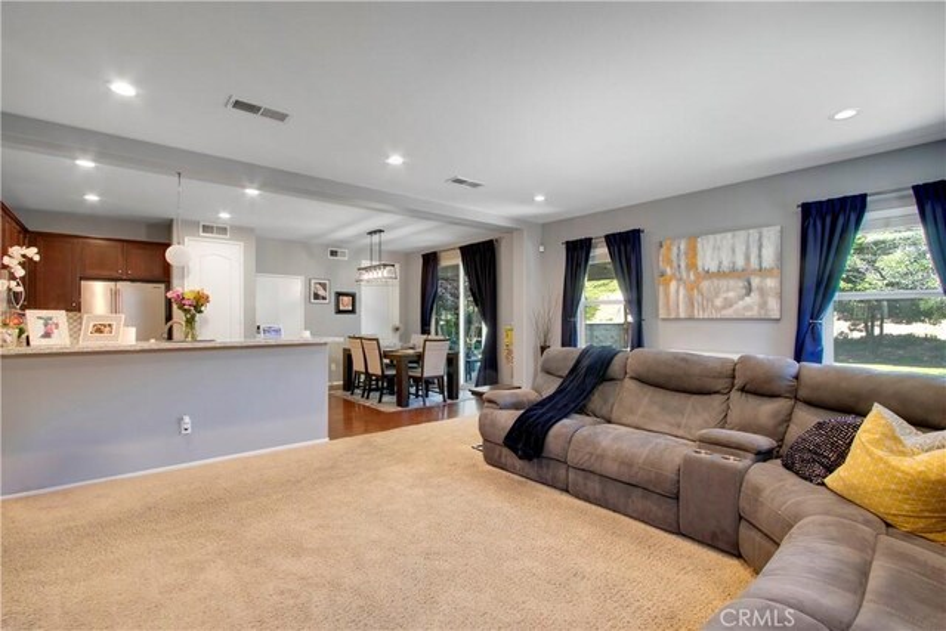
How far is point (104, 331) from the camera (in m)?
3.67
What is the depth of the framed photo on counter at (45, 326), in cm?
346.7
